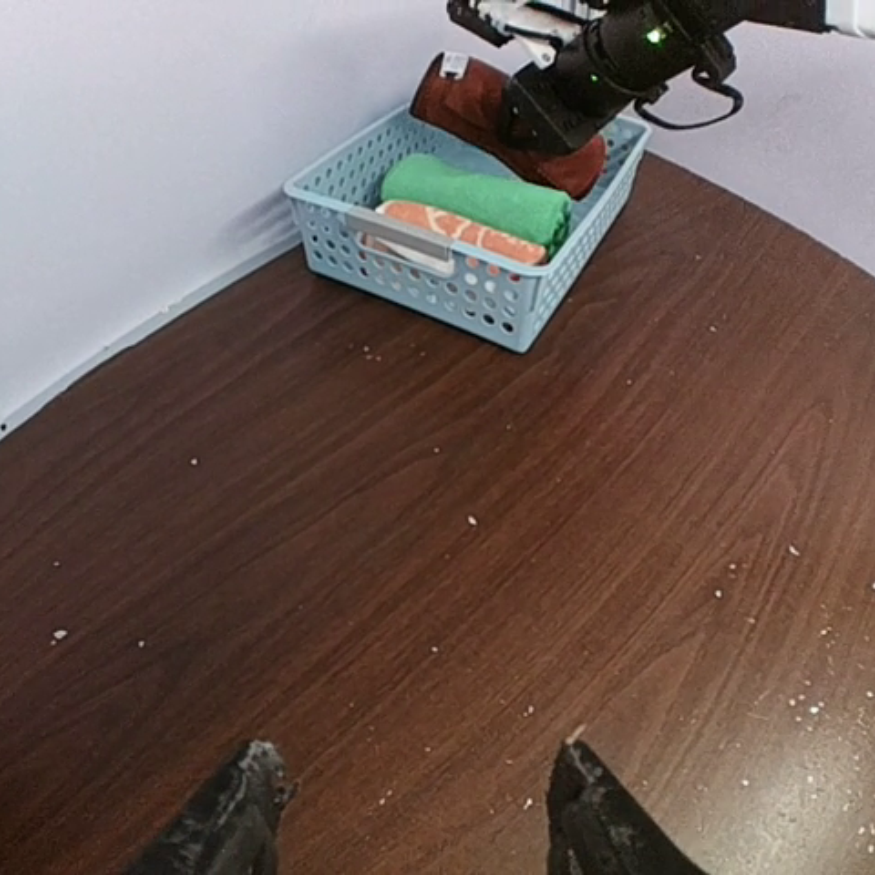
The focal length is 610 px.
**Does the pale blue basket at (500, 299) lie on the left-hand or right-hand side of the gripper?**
It's right for the pale blue basket.

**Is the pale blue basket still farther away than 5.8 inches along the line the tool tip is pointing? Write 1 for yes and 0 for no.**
1

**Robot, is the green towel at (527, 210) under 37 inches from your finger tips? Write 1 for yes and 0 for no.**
1

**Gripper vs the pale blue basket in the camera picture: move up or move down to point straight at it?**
It has to go up to point at the pale blue basket.

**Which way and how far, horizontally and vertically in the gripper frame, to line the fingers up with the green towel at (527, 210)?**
The in-plane displacement from the gripper axis to the green towel at (527, 210) amounts to 3.3 inches right and 3.1 inches up.

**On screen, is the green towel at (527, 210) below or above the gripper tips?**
The green towel at (527, 210) appears above the gripper tips in the image.

